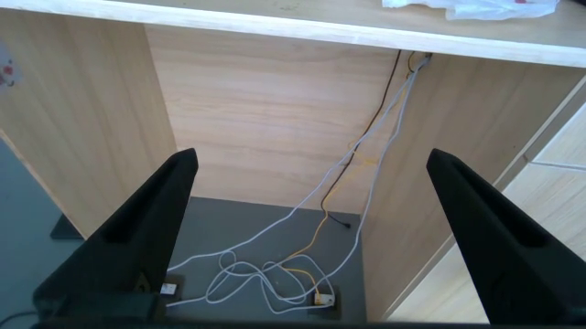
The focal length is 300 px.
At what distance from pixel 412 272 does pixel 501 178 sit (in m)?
0.384

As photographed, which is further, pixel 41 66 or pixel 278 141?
pixel 278 141

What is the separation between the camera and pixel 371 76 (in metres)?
0.904

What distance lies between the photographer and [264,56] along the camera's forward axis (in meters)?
0.891

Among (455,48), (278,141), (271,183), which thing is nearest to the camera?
(455,48)

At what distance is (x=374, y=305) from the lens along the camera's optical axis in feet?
3.439

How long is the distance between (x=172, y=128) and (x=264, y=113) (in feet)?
1.142

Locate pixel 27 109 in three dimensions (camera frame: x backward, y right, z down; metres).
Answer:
(-0.535, -0.461, -0.113)

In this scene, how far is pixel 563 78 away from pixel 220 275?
3.688ft

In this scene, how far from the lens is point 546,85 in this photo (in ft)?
1.356

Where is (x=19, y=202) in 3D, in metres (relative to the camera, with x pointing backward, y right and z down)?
(-1.329, -1.174, 0.120)

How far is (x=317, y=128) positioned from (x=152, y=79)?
54.2cm

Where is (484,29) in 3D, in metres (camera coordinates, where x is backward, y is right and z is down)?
(-0.305, 0.188, -0.143)

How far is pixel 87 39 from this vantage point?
66.2 cm

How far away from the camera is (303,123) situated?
1.051 m

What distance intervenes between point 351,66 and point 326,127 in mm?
232

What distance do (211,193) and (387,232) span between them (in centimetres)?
77.0

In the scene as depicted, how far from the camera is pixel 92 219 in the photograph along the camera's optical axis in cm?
74.9

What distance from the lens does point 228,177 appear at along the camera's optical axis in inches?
50.61

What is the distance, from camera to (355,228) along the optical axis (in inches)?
52.14

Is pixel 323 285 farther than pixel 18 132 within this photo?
Yes

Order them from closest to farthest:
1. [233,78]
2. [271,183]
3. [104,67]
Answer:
[104,67] < [233,78] < [271,183]

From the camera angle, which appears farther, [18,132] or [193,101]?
[193,101]
